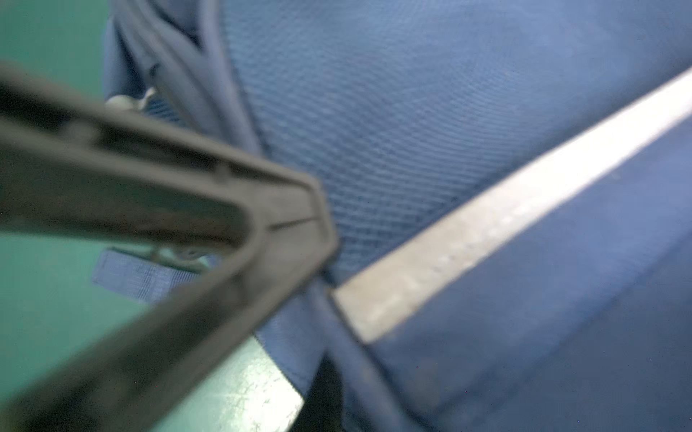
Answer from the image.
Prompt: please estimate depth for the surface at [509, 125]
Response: Around 71 mm

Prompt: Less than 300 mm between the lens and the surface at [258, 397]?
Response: Yes

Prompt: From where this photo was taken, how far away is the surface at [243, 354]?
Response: Around 168 mm

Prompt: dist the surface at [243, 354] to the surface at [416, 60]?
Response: Around 192 mm

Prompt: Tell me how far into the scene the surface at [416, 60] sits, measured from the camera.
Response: Around 71 mm

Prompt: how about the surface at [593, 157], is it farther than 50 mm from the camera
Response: Yes

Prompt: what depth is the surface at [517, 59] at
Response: Around 82 mm

